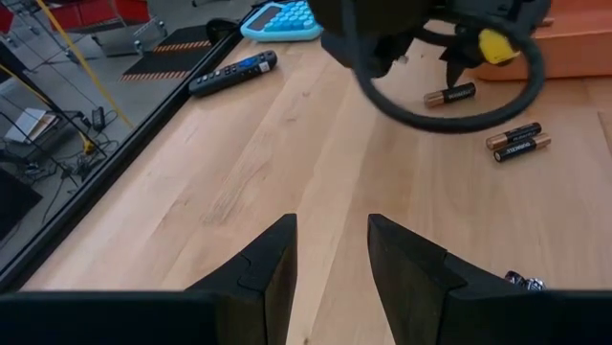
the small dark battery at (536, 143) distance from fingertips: 0.227 m
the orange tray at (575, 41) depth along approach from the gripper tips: 0.190 m
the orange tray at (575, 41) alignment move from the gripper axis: 0.217 m to the right; 0.073 m up
